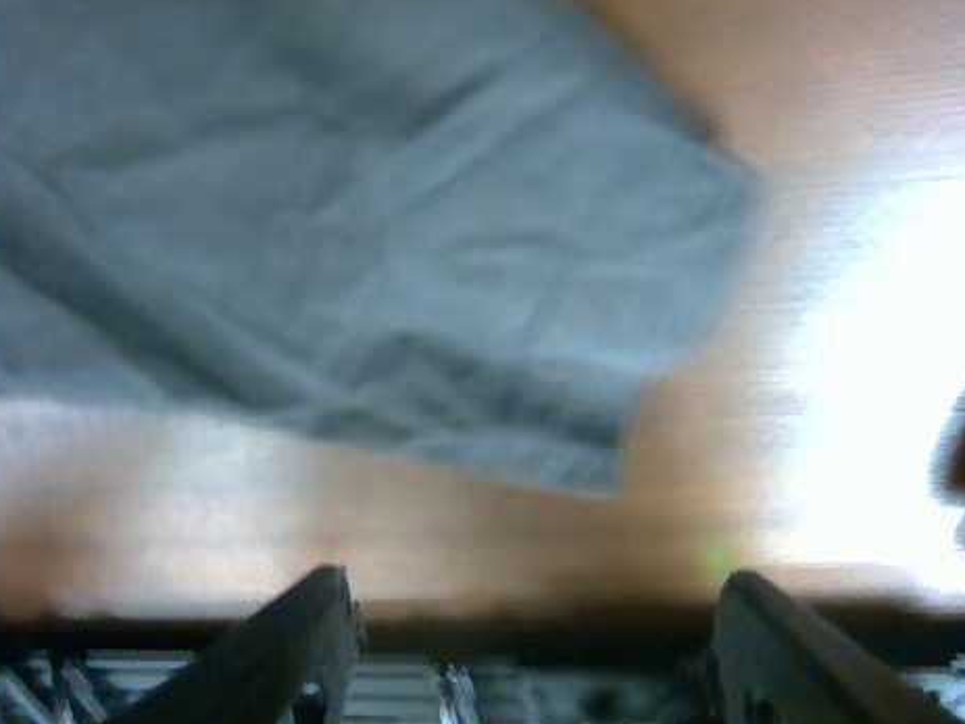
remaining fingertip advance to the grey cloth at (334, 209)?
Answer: 16.9 centimeters
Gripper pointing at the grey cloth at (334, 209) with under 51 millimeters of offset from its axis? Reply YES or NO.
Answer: NO
